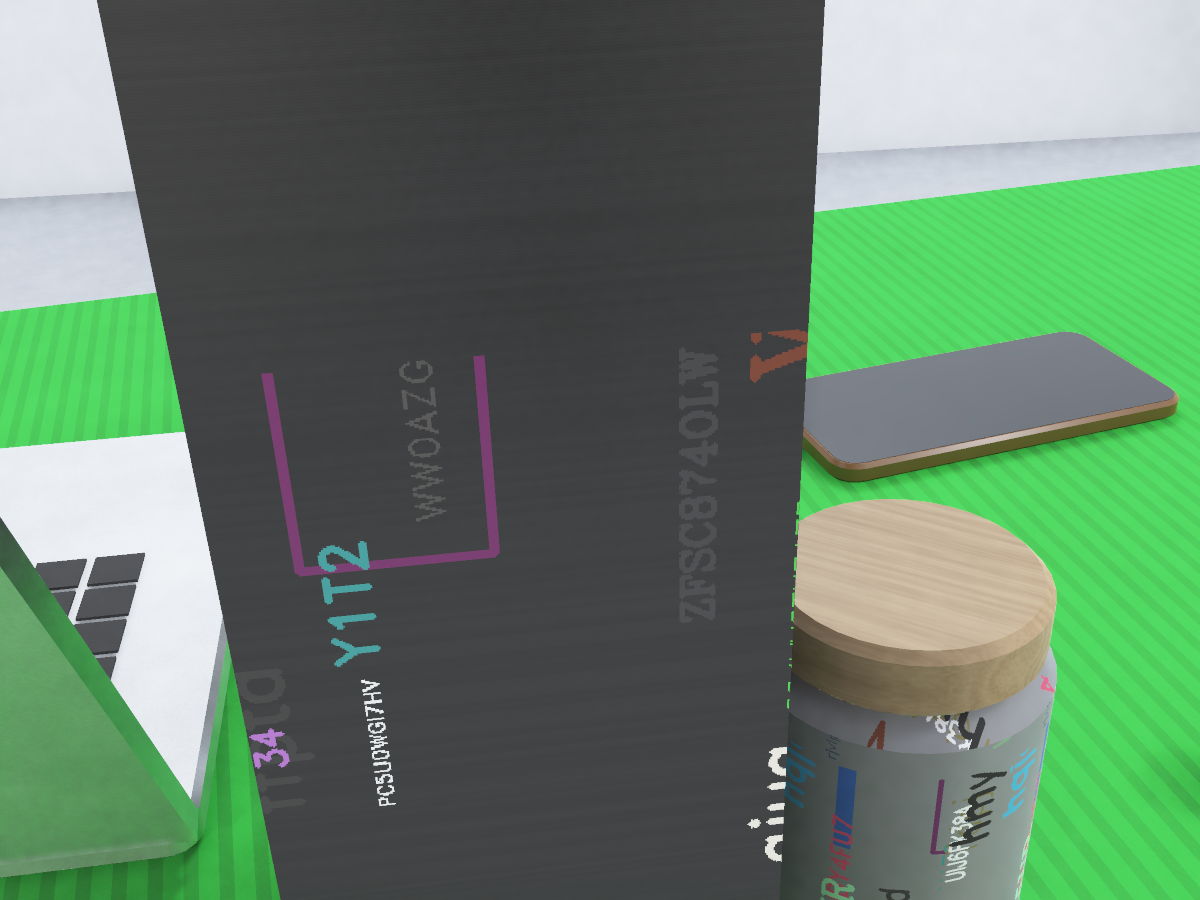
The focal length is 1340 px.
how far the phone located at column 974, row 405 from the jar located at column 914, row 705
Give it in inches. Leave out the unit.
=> 12.5
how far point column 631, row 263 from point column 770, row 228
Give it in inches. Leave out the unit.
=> 0.5
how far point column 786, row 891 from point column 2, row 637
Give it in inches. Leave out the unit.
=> 6.3
